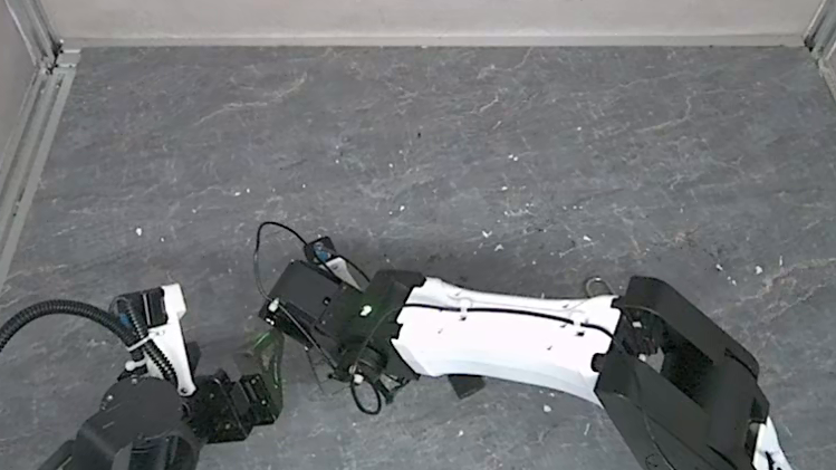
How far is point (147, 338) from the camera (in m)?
0.64
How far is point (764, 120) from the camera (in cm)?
115.1
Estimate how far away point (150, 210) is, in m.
1.04
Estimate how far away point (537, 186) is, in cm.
107.2
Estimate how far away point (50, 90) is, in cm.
121.1
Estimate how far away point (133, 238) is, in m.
1.02
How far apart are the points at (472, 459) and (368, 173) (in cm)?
38.1
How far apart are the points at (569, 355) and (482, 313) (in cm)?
8.2
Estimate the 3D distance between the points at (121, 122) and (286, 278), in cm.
53.5
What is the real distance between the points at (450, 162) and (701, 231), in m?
0.33
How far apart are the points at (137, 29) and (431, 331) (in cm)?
82.5
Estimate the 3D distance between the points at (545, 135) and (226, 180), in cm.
43.8
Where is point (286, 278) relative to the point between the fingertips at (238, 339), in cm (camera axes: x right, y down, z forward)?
5.3, -7.0, -5.8
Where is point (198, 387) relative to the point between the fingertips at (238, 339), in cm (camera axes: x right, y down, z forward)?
-1.2, 0.9, -10.7
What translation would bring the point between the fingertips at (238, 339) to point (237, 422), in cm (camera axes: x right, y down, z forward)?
1.9, 3.9, -10.2
